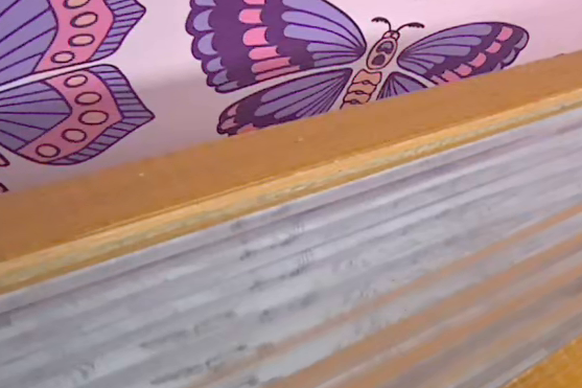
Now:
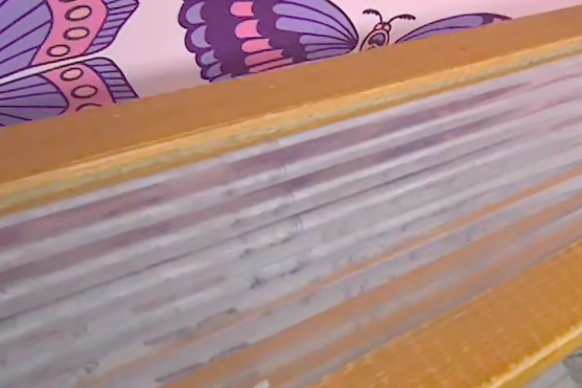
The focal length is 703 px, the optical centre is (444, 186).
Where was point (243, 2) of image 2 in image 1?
[252, 10]
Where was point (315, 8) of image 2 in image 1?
[324, 16]
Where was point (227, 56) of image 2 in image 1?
[233, 64]
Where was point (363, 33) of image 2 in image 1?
[371, 42]
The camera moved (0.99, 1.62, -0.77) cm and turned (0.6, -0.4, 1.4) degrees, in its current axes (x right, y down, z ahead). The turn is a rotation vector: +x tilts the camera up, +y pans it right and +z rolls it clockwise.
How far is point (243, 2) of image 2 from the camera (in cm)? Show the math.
Match in image 1: (252, 10)
Lens distortion: small, but non-square pixels can throw off triangulation
Depth by eye ~ 52.0 cm
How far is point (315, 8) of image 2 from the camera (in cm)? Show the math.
Match in image 1: (324, 16)
Lens distortion: small, but non-square pixels can throw off triangulation
Depth by eye ~ 56.5 cm
